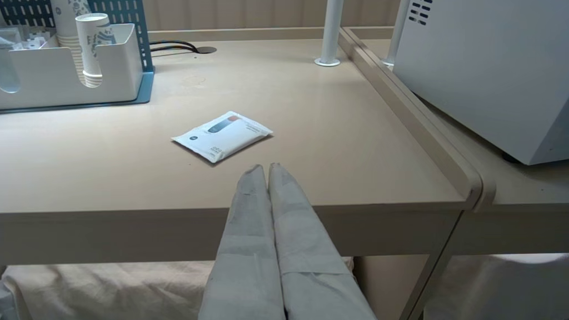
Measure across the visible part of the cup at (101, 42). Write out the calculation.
Real size: about 5.7 cm
Opposite edges: (81, 46), (115, 40)
Apparent size = sqrt((115 - 81)^2 + (46 - 40)^2) = 35 px
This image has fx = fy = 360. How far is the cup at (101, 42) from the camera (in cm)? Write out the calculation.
Distance = focal length * real size / apparent size = 360 * 5.7 / 35 = 58.6 cm
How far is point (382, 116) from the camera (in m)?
0.603
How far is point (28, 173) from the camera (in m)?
0.492
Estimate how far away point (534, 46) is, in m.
0.429
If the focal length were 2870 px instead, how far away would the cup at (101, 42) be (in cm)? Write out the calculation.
Distance = focal length * real size / apparent size = 2870 * 5.7 / 35 = 467.4 cm
